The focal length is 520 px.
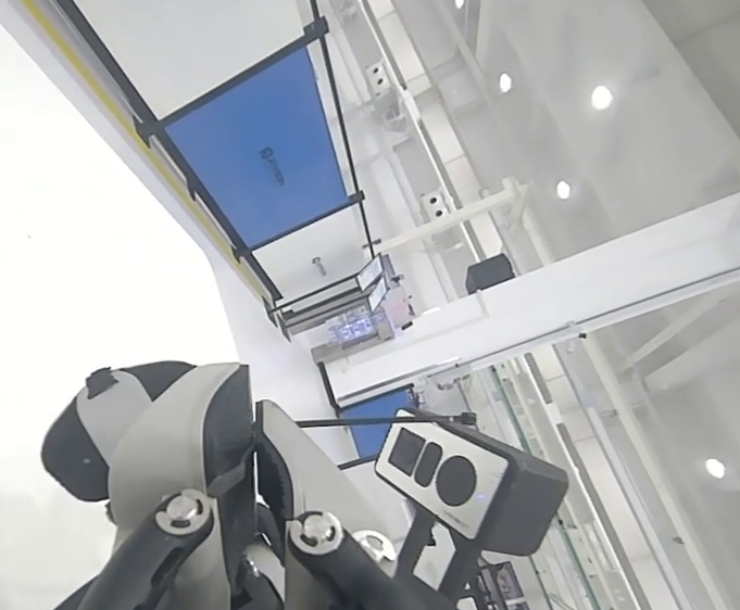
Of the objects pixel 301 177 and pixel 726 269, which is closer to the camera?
pixel 301 177

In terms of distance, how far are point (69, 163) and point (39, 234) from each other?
12.1cm

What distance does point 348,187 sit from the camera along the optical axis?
363.3 cm

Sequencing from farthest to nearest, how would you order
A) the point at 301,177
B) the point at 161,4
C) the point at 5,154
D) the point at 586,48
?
the point at 586,48, the point at 301,177, the point at 161,4, the point at 5,154

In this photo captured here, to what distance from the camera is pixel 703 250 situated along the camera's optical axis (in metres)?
3.771

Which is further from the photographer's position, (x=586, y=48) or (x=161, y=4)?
(x=586, y=48)

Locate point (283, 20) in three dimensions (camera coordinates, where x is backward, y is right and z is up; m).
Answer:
(-2.472, -0.428, 1.271)

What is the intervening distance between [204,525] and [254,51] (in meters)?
2.783

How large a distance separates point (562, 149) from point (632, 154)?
2.329 ft

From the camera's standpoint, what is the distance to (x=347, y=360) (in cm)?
458.3

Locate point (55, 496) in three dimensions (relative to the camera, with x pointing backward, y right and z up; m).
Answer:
(-0.229, -0.176, -0.106)

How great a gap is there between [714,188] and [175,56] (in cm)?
356.8

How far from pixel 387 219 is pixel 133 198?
473.6 cm

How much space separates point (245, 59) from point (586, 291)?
2.762 m

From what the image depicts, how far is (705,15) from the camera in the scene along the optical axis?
4.068m

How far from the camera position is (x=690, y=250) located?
12.461 feet

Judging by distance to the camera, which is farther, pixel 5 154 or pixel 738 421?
pixel 738 421

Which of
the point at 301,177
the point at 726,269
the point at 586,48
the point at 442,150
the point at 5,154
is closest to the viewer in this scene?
the point at 5,154

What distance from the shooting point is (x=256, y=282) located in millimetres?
4067

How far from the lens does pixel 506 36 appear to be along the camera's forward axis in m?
5.312

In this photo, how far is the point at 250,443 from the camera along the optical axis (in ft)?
0.398

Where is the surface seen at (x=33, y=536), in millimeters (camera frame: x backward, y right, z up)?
(-200, -169, -116)

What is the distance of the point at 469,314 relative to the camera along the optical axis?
432.7 centimetres
